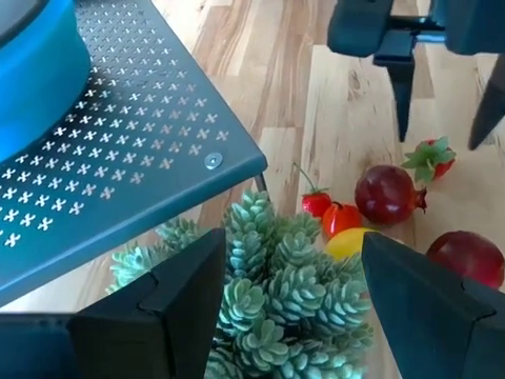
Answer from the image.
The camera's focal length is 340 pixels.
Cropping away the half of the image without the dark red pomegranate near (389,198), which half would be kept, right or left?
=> right
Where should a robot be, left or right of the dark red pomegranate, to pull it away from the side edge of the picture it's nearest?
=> left
